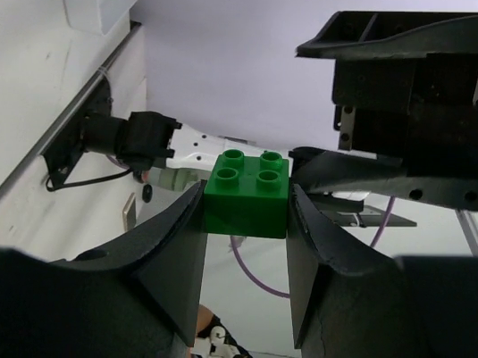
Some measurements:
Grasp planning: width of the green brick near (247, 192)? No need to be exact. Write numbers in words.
thirty millimetres
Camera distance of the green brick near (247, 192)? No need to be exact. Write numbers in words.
one hundred twenty-seven millimetres
